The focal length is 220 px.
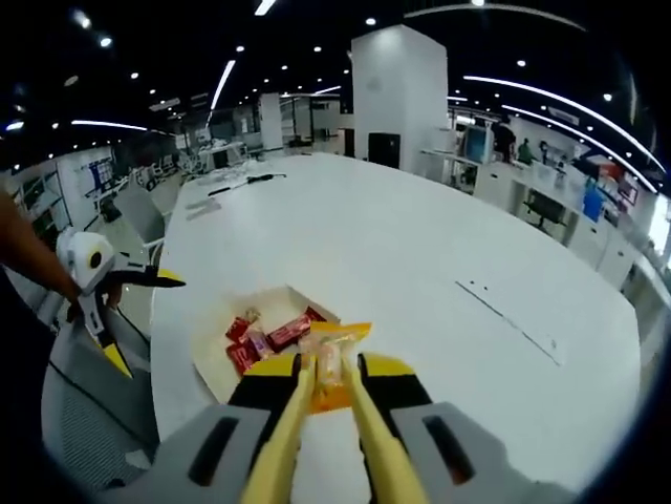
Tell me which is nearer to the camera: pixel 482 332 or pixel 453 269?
pixel 482 332

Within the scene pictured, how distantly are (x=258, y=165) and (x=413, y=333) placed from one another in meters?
1.55

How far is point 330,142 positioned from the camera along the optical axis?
17.845 feet

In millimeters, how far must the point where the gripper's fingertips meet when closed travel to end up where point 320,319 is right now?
195

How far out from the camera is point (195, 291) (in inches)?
15.47

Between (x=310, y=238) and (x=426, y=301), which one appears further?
(x=310, y=238)

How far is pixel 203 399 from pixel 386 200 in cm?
76.8

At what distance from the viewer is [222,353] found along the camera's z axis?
0.28 m

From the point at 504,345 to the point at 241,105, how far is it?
6947 millimetres

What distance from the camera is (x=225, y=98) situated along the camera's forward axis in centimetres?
446.1

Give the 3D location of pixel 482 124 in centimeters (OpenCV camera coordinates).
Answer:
(333.0, -293.2, 332.5)

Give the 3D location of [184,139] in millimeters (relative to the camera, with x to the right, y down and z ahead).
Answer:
(-4209, -3400, 4604)

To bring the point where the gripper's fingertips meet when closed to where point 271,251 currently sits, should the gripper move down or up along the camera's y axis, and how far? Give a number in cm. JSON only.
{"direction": "up", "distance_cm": 7.1}

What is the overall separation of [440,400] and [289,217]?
596 millimetres

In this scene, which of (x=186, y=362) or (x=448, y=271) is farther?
(x=448, y=271)

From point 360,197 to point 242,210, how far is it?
0.42 meters

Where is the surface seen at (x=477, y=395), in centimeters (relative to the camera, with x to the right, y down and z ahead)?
(19.7, 18.5, 20.6)

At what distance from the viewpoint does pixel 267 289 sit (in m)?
0.35

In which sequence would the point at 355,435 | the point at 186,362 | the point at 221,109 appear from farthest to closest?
the point at 221,109, the point at 186,362, the point at 355,435

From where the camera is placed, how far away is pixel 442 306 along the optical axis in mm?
347

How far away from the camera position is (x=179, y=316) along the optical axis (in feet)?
1.10

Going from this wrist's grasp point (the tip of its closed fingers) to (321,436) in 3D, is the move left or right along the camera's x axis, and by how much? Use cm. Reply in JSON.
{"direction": "left", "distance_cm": 2.2}

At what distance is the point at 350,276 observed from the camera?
0.42 m

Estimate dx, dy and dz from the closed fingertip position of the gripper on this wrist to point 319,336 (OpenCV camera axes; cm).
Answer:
(-2.0, -0.1, 1.8)

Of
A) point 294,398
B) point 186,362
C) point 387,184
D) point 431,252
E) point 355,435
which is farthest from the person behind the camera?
point 387,184

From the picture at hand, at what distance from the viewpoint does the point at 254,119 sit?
514.4 centimetres

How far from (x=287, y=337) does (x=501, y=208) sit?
2317 mm
